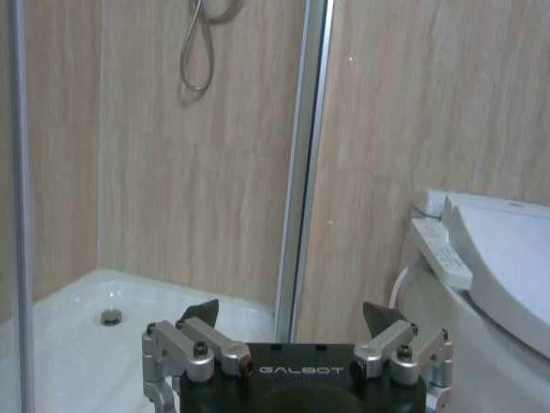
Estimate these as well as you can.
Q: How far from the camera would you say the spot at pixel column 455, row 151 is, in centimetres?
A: roughly 112.6 centimetres
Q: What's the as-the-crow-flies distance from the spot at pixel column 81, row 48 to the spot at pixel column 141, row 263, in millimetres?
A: roughly 639 millimetres
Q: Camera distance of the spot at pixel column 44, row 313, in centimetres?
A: roughly 100.8 centimetres
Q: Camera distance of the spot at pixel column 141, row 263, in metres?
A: roughly 1.257 metres
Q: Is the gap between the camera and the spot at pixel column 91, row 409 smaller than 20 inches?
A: no
